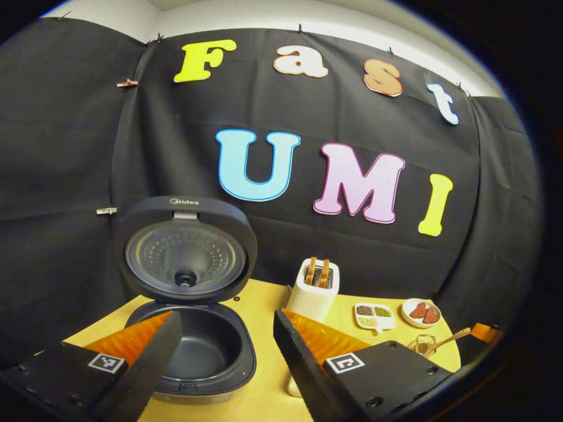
**Which has more distance from the camera: the surface at <166, 275> or the surface at <332, 299>?**
The surface at <332, 299> is the more distant one.

**Is a cooker in the frame?**
Yes.

